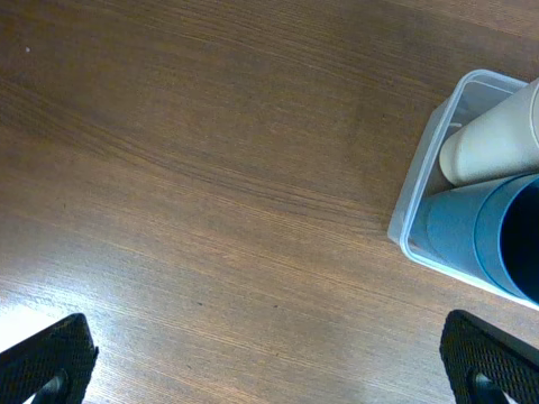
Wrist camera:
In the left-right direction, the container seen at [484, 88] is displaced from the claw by 194 millimeters right.
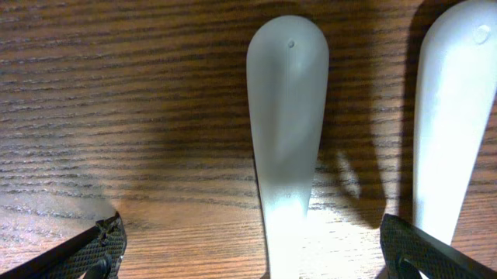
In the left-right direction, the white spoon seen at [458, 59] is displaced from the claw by 56 millimeters right.
